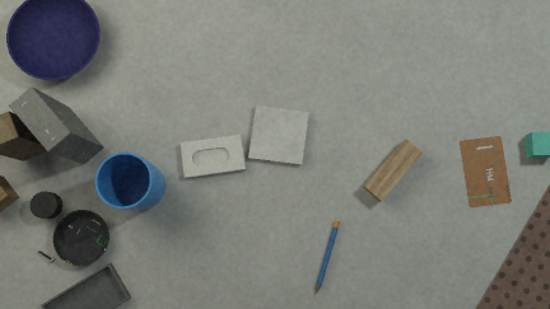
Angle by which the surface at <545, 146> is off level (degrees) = 0°
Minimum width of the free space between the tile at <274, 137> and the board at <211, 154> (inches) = 0.2 inches
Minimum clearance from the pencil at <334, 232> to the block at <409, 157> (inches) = 2.0 inches
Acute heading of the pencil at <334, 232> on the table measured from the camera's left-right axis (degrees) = 73°
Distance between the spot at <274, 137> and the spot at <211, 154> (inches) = 3.2 inches
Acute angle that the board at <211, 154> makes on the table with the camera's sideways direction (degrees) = 8°
